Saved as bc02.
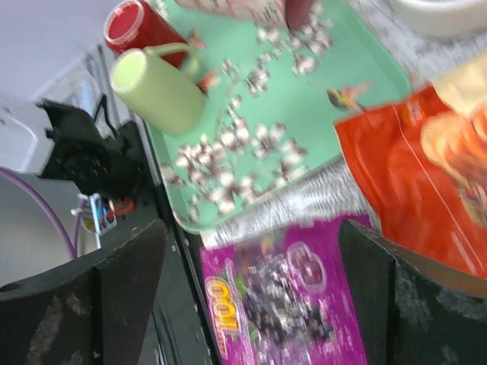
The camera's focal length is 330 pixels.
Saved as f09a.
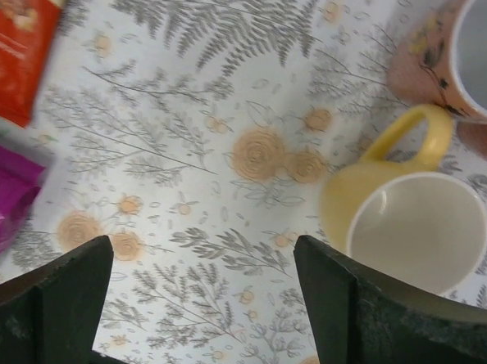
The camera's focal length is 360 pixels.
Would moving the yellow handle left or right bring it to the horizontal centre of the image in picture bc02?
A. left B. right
B
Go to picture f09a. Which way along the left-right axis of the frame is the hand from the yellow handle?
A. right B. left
B
